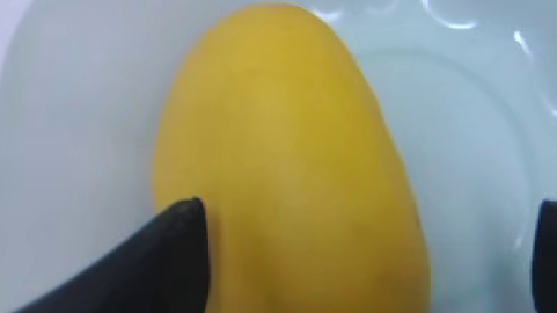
Align with the plate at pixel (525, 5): left or right? Tell me briefly. Answer: Should be right.
Along the approach axis only, how far from the fingertips to the plate? Tell me briefly. Answer: 3.5in or so.
What's the image-vertical offset of the plate from the gripper's line in the wrist camera? Tell me briefly. Answer: Should be 1.2in up.
